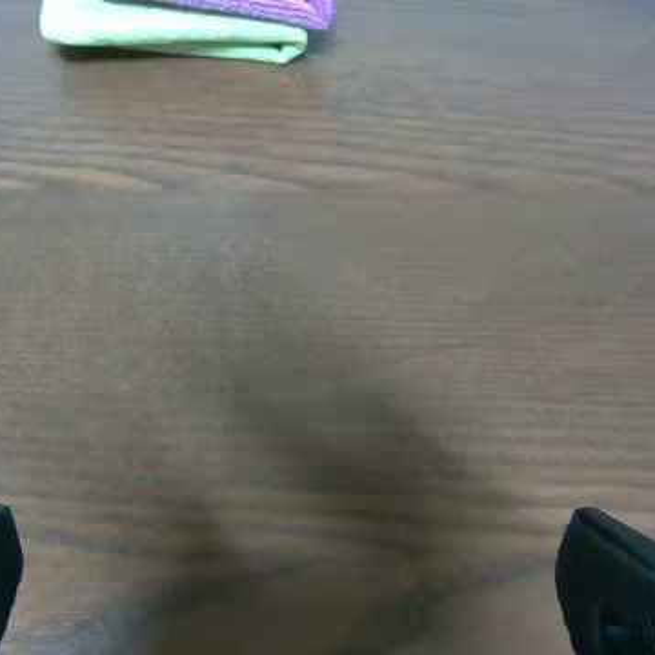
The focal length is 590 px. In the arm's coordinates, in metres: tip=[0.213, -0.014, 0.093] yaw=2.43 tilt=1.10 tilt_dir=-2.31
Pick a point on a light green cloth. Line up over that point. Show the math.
Light green cloth: pixel (151, 37)
Spot straight below the gripper: (262, 644)
Error right in the image ~ -0.074 m
Error up in the image ~ 0.317 m
Image right, in the arm's axes = (cos(yaw), sin(yaw)) = (cos(2.43), sin(2.43)) = (-0.757, 0.653)
Image up, in the arm's axes = (-sin(yaw), cos(yaw)) = (-0.653, -0.757)
Move = error right * image right + error up * image up = -0.074 * (-0.757, 0.653) + 0.317 * (-0.653, -0.757) = (-0.151, -0.288) m
Target = tip + move = (0.213, -0.014) + (-0.151, -0.288) = (0.062, -0.302) m
Length of the move = sqrt((-0.151)**2 + (-0.288)**2) = 0.325 m
Lined up before moving (within 0.02 m)? 0.325 >= 0.02, so no
